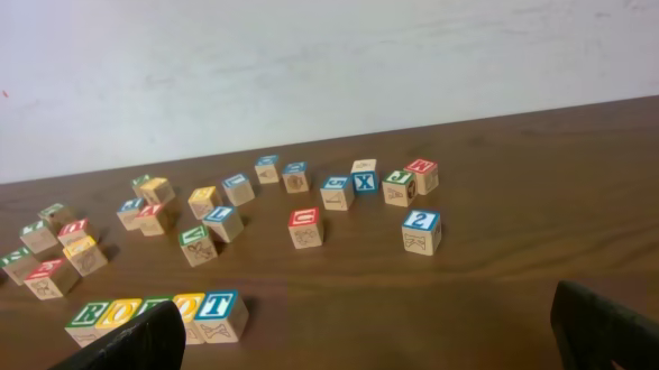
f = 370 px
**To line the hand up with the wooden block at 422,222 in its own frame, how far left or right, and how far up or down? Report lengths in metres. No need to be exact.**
Right by 0.06 m, down by 0.10 m

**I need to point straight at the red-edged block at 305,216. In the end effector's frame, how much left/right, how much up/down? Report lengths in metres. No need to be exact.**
Left by 0.05 m, down by 0.11 m

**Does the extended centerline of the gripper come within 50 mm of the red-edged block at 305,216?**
No

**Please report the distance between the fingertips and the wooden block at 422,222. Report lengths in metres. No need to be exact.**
0.26 m

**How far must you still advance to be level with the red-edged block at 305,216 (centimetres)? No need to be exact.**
27 cm

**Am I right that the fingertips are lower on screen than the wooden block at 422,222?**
Yes

